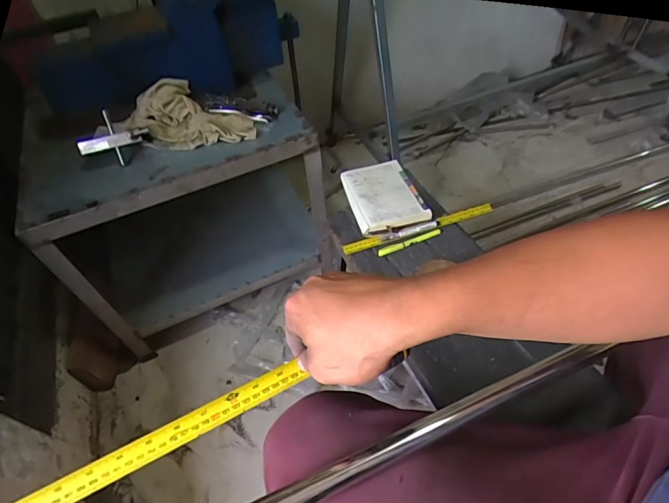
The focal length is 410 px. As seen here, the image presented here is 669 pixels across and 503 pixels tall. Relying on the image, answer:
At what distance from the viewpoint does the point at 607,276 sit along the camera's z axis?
0.943 ft

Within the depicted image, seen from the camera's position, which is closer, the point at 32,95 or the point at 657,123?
the point at 32,95

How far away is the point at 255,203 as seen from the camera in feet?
4.027

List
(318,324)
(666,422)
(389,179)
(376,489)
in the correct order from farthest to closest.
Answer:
(389,179), (666,422), (376,489), (318,324)

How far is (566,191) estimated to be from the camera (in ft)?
4.253

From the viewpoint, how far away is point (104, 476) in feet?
1.139

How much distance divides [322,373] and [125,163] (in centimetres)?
71.6

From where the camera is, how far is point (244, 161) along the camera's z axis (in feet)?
2.748

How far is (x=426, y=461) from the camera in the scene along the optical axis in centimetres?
38.8

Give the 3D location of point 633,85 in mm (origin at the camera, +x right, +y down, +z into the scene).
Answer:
(1040, -576, 1416)

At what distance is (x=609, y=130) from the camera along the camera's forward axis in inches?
53.90

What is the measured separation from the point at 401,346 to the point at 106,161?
0.795 metres

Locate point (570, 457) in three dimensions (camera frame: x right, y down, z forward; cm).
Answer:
(23.9, 20.9, 41.2)

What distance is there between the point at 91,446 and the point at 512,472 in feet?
3.366

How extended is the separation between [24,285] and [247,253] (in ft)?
1.897

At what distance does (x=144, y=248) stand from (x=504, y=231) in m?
1.092

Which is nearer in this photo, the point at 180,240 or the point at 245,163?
the point at 245,163

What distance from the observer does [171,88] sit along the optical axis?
893 mm

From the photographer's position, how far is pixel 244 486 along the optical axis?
3.103 feet

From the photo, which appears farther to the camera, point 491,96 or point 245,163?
point 491,96

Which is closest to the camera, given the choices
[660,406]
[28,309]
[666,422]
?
[666,422]

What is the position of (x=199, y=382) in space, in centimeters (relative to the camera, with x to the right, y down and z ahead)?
(-37.0, 35.8, 110.8)

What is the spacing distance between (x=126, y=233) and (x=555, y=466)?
3.736 ft
